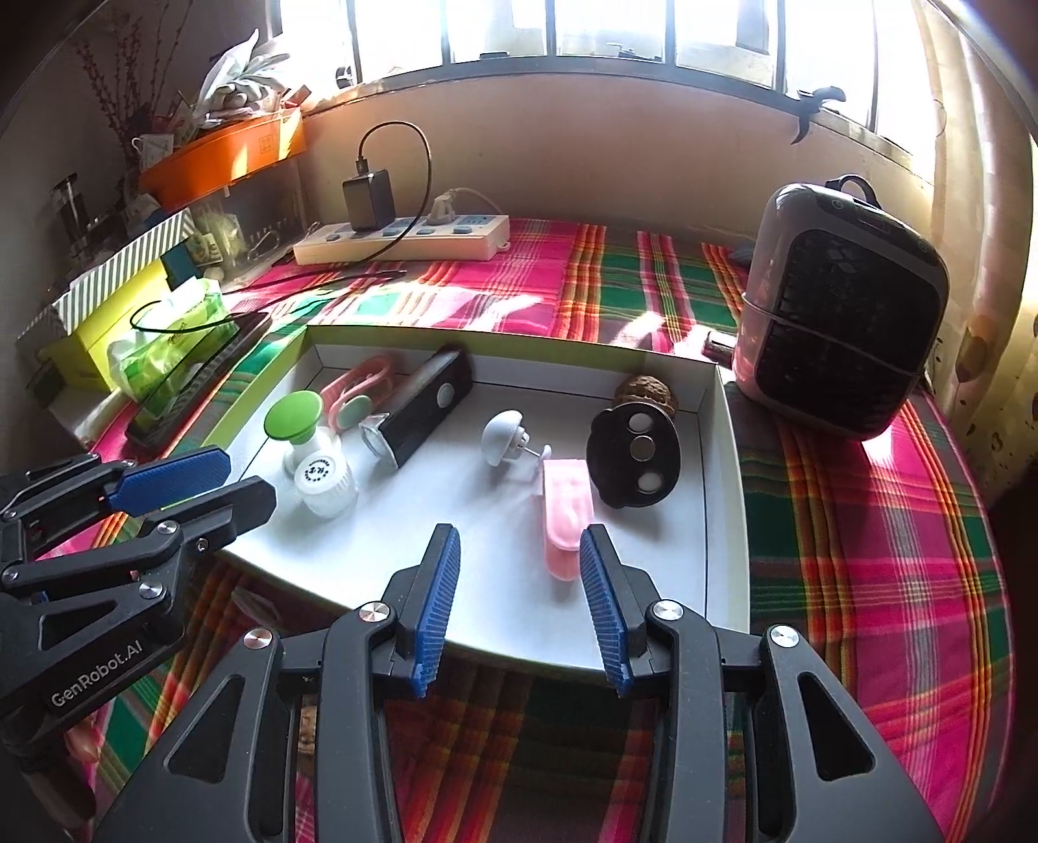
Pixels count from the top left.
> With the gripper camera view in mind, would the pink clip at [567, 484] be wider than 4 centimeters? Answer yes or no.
No.
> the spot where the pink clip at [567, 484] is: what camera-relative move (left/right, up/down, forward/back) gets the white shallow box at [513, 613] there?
2.1 centimeters right; 4.9 centimeters up; 1.0 centimeters forward.
